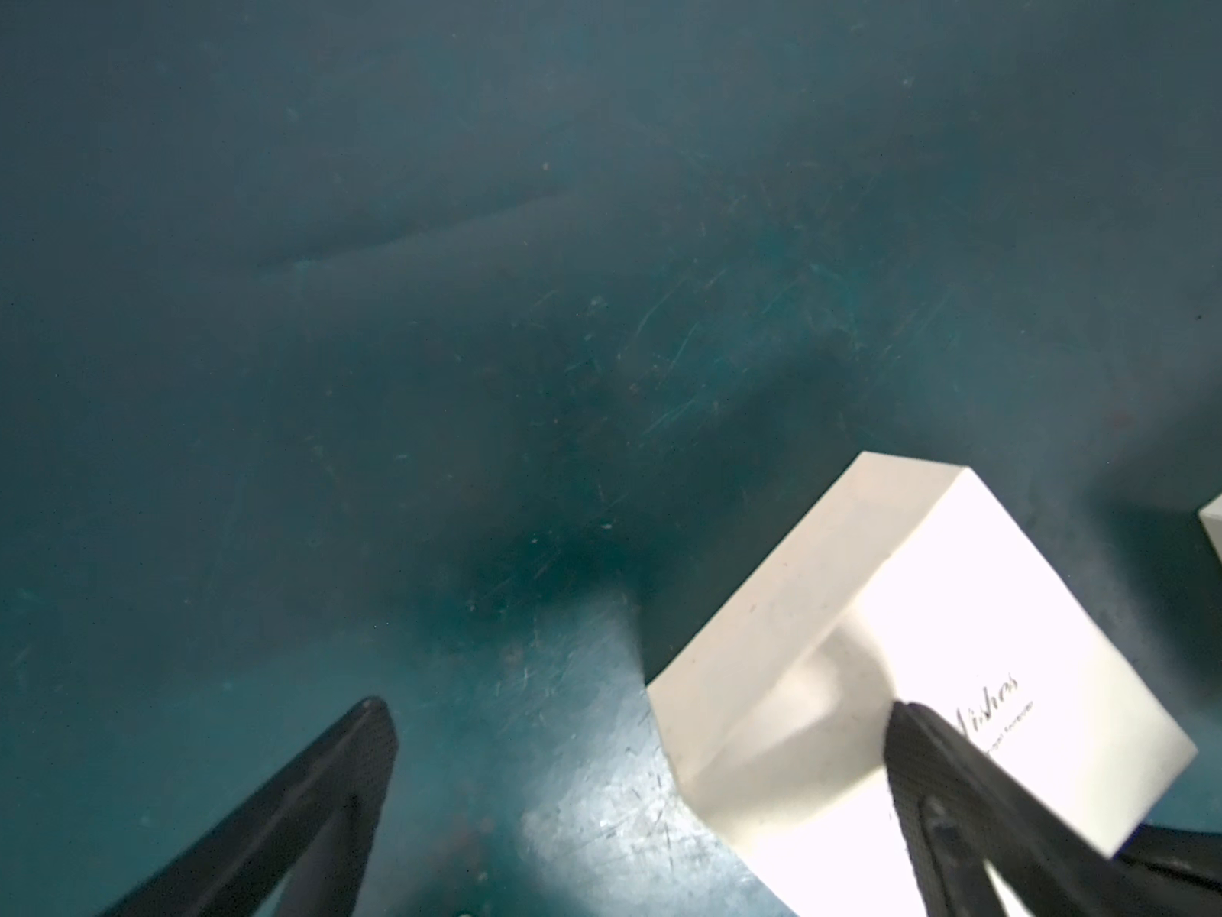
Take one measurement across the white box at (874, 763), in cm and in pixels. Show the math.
Real size ≈ 7.6 cm
Edges: (760, 877), (1061, 580)
Size in pixels = sqrt((1061 - 760)^2 + (877 - 580)^2) = 423 px
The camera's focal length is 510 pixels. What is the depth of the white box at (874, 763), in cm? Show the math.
Depth = focal length * real size / size in pixels = 510 * 7.6 / 423 = 9.2 cm
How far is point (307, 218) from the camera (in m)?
0.110
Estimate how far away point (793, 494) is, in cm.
12.6
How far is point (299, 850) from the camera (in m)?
0.070
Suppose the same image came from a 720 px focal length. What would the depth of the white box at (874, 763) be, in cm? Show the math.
Depth = focal length * real size / size in pixels = 720 * 7.6 / 423 = 12.9 cm
